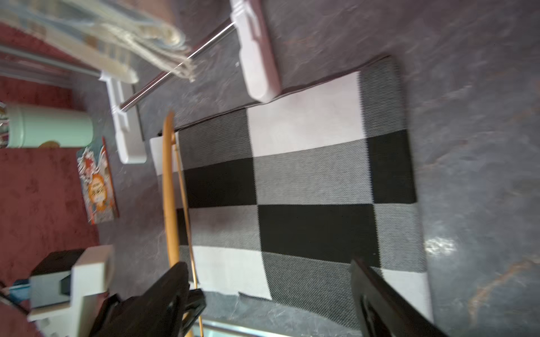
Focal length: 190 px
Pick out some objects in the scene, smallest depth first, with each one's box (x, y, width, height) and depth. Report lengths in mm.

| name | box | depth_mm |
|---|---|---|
| white drying rack | [0, 0, 281, 164] | 246 |
| black white checkered cloth | [178, 58, 254, 270] | 283 |

